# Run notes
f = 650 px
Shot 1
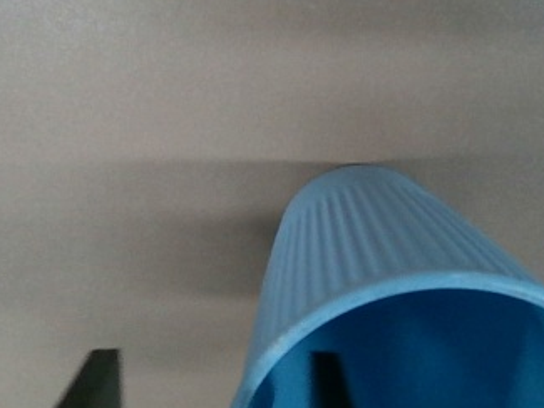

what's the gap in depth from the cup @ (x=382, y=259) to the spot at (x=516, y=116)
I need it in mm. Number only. 89
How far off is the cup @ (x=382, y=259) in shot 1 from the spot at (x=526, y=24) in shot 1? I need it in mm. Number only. 119
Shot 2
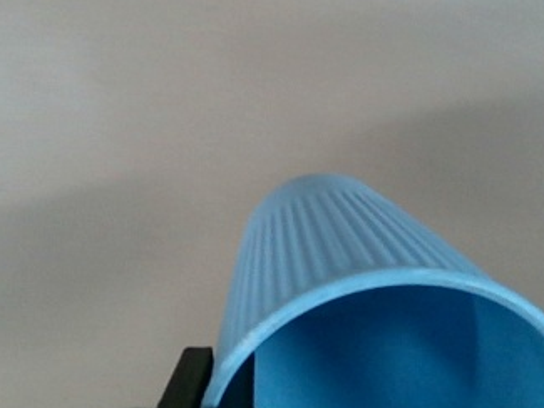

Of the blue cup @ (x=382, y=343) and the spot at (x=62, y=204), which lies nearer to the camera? blue cup @ (x=382, y=343)
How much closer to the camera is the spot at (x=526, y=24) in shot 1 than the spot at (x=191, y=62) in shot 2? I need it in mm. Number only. 167
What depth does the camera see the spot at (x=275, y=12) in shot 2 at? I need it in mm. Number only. 368
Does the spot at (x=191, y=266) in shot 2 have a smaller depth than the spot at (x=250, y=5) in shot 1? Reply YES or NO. NO.
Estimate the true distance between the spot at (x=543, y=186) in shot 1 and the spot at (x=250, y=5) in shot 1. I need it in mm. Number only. 115
